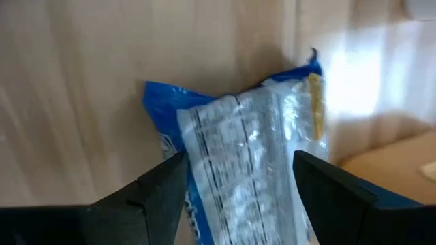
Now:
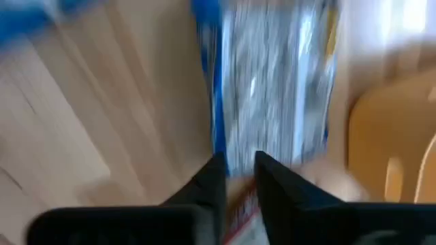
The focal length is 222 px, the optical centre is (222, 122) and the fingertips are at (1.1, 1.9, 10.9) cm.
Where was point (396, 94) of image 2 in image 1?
[382, 162]
